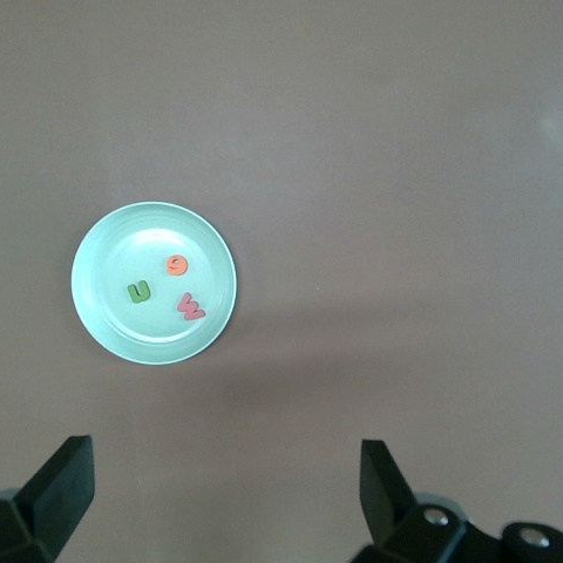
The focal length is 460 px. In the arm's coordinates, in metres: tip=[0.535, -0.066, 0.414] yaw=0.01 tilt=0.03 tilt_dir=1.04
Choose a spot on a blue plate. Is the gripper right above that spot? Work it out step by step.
Blue plate: at (153, 278)
Spot straight below the gripper: (244, 301)
Error right in the picture ≈ -0.113 m
Error up in the picture ≈ 0.031 m
Picture right, in the arm's axes = (cos(yaw), sin(yaw)) = (cos(0.01), sin(0.01)) = (1.000, 0.010)
Picture up, in the arm's axes = (-sin(yaw), cos(yaw)) = (-0.010, 1.000)
Move = error right * picture right + error up * picture up = -0.113 * (1.000, 0.010) + 0.031 * (-0.010, 1.000) = (-0.113, 0.030) m
Target = tip + move = (0.535, -0.066) + (-0.113, 0.030) = (0.422, -0.036) m
Length of the move = sqrt((-0.113)^2 + 0.030^2) = 0.117 m
Lined up (within 0.02 m)? 0.117 >= 0.02, so no
